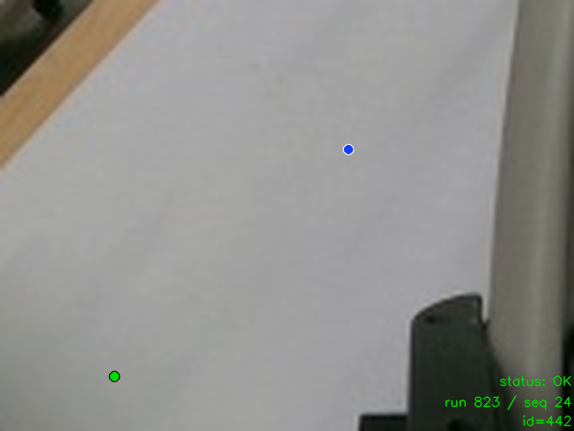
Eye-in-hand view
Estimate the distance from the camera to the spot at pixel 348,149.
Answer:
about 0.318m
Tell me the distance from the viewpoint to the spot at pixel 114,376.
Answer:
about 0.318m
